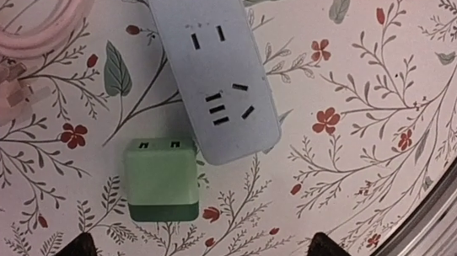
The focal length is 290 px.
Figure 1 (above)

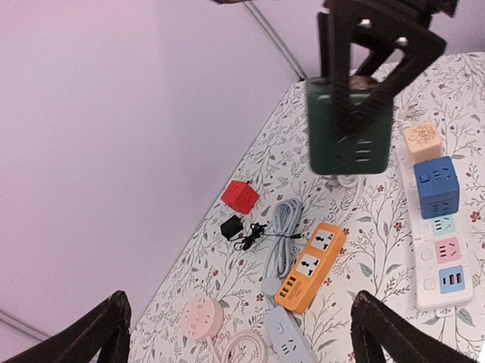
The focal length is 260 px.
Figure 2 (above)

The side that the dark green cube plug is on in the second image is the right.
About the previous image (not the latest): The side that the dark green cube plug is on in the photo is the left.
